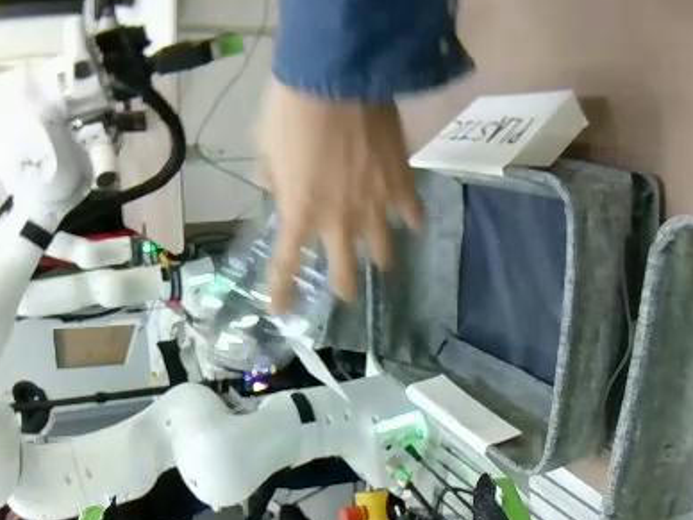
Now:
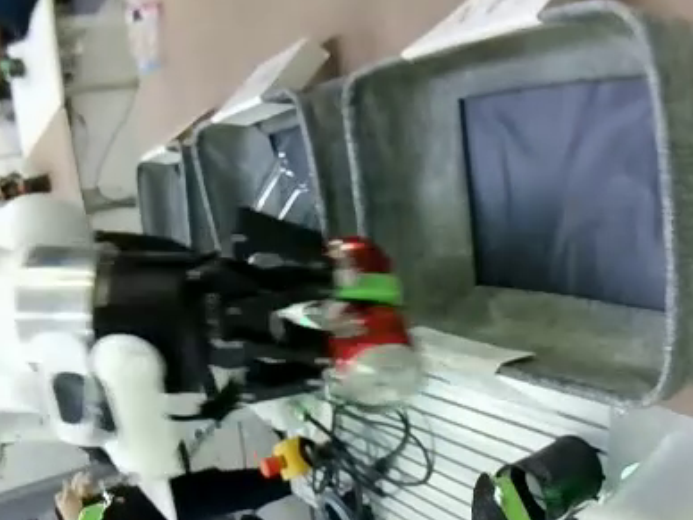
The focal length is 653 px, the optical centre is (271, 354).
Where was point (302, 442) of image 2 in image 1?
[391, 499]
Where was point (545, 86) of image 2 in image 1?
out of view
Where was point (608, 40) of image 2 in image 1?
out of view
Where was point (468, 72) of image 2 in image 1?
out of view
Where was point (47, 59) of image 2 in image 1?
out of view
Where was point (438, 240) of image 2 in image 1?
out of view
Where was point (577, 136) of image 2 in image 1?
out of view
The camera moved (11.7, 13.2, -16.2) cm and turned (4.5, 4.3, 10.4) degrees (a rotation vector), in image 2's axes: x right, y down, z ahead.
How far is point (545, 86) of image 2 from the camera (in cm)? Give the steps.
In image 1: out of view, so can't triangulate
Depth ≈ 42.3 cm
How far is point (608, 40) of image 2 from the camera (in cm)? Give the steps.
In image 1: out of view, so can't triangulate
Depth ≈ 34.2 cm
